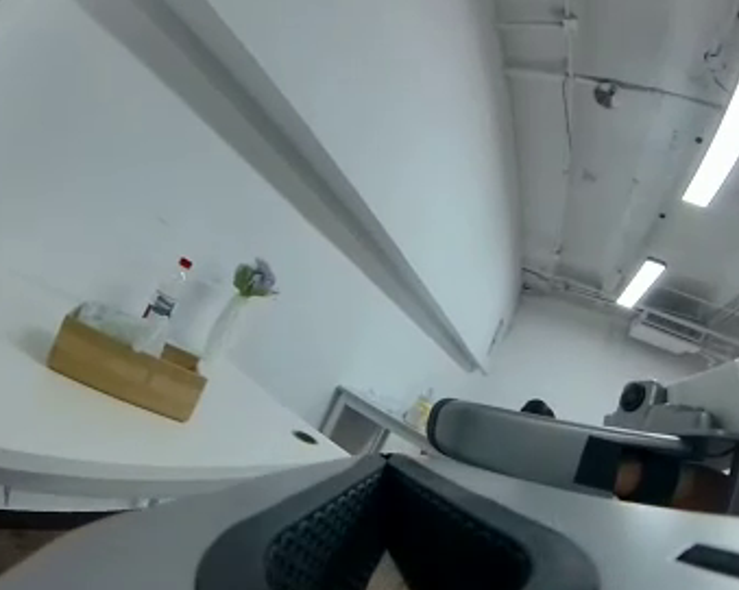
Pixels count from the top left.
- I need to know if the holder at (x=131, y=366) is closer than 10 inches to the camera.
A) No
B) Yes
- A) No
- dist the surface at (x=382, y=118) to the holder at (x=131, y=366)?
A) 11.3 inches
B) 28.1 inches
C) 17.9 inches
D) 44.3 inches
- D) 44.3 inches
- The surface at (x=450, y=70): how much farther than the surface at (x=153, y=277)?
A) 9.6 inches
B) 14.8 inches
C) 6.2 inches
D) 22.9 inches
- D) 22.9 inches
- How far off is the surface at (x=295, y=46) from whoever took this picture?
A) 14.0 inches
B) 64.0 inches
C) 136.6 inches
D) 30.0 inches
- D) 30.0 inches
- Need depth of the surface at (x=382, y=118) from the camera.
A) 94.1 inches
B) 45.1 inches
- B) 45.1 inches
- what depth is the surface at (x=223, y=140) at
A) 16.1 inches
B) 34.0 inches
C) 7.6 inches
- B) 34.0 inches
